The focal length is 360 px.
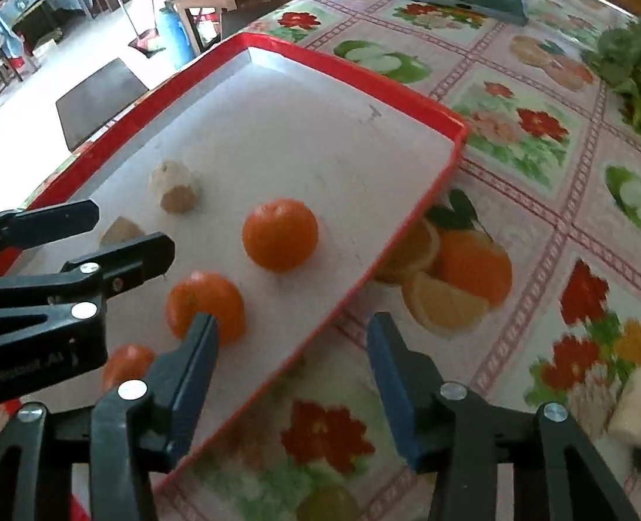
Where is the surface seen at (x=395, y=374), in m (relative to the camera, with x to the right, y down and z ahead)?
(0.020, 0.030, 0.090)

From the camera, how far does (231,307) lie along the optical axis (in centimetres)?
15.0

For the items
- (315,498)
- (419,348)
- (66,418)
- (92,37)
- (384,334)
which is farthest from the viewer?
(92,37)

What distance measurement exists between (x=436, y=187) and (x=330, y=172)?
0.221 ft

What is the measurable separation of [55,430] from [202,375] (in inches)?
1.73

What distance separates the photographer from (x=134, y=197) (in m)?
0.214

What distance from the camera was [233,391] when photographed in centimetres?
15.7

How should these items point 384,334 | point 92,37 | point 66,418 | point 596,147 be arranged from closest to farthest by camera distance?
point 66,418 < point 384,334 < point 596,147 < point 92,37

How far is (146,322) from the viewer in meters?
0.175

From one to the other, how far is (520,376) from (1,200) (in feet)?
7.155

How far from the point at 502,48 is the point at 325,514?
36.1 cm

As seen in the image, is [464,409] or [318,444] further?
[318,444]

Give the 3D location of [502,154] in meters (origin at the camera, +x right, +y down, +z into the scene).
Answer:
(0.117, -0.064, 0.203)

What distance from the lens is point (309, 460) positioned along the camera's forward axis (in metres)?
0.144

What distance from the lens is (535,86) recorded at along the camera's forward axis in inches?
9.01

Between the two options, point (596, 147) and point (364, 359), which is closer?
point (364, 359)

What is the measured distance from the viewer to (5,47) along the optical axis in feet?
5.714

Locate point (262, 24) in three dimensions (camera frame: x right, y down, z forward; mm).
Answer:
(-52, -225, 290)

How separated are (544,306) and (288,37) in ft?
0.957

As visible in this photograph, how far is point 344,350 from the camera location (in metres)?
0.165

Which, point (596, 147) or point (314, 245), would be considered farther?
point (596, 147)

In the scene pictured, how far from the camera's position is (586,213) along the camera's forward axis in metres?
0.178

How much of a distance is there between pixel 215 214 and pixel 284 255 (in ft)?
0.208
